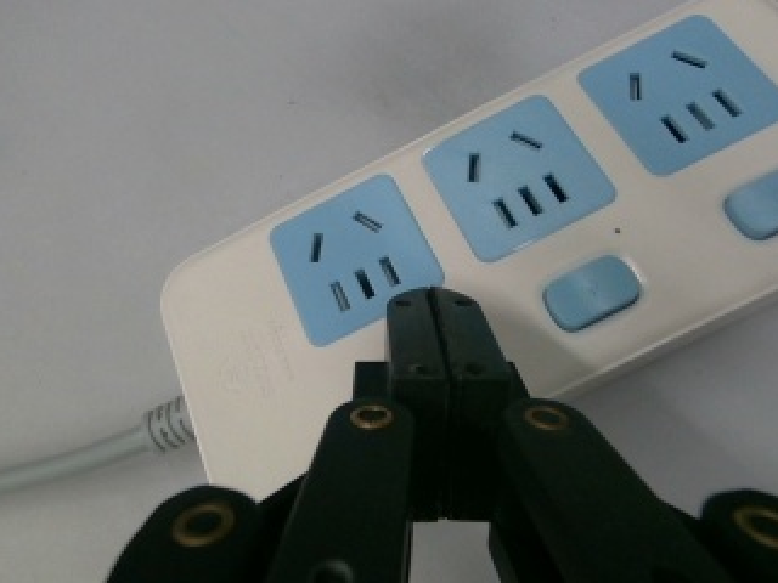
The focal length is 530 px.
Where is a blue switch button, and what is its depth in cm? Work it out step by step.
Pixel: (592, 292)
Endpoints: (551, 313), (634, 271)
Apparent size = √((634 − 551)² + (313 − 271)²) = 93 px
Physical size ≈ 1.9 cm
Distance from the camera = focal length × physical size ÷ apparent size = 530 × 1.9 ÷ 93 = 10.8 cm
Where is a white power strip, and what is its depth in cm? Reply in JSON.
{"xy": [227, 365], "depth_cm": 12.3}
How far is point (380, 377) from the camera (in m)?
0.087
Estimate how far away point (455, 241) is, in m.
0.120
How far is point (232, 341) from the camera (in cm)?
12.5
